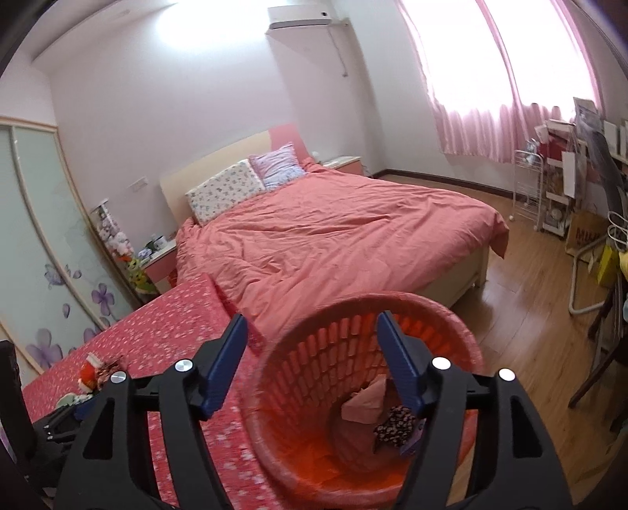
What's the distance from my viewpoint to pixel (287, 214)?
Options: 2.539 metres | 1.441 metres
1.441 metres
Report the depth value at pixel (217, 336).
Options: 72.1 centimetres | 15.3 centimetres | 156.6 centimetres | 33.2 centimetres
33.2 centimetres
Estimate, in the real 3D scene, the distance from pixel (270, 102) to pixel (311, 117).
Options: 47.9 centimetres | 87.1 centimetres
47.9 centimetres
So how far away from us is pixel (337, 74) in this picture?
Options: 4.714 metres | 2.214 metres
2.214 metres
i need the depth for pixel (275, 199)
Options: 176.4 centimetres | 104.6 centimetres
176.4 centimetres
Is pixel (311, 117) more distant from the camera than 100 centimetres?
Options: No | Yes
Yes
